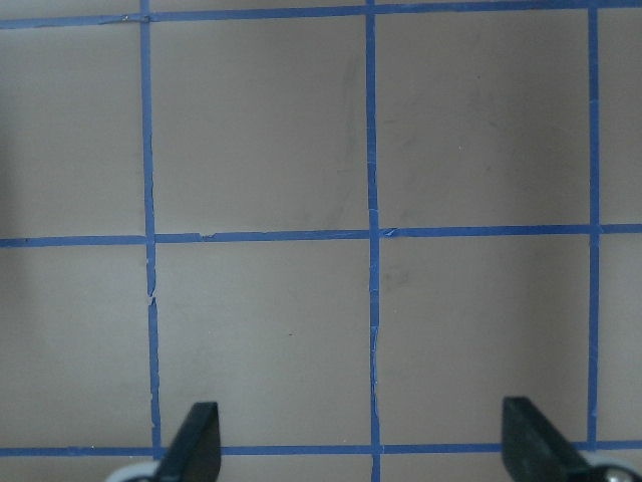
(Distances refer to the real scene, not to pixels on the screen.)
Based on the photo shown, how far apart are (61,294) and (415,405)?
0.409 m

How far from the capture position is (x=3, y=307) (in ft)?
1.693

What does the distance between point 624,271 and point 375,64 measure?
1.143 feet

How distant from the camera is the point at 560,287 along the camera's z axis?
504mm

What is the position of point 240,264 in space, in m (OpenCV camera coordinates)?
(-0.090, 0.024, 0.509)

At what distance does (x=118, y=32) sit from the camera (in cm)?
50.1

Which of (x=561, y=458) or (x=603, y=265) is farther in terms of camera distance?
(x=603, y=265)

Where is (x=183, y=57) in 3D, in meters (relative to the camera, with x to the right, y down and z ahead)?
(-0.150, -0.199, 0.501)

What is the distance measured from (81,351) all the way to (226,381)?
0.538 feet

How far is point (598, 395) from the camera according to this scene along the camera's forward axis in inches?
19.99

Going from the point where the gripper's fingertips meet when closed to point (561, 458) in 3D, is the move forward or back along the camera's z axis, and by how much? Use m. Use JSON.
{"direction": "back", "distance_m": 0.049}

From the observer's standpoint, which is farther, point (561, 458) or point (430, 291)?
point (430, 291)

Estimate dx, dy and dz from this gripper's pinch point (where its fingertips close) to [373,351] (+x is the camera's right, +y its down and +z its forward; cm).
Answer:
(4.4, 6.2, 35.0)

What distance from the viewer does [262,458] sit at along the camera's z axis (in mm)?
518

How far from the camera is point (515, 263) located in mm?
503

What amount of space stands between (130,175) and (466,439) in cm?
46.8

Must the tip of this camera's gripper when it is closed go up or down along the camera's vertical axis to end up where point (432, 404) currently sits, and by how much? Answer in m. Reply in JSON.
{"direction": "down", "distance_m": 0.120}

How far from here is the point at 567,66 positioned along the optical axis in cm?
49.3

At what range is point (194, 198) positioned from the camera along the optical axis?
0.507m

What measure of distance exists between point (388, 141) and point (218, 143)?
18.4 cm

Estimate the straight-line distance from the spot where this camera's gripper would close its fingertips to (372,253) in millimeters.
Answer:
351

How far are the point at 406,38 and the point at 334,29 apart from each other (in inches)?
3.05

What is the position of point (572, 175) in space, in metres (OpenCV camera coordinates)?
(0.267, -0.072, 0.498)

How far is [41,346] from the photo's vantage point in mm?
517
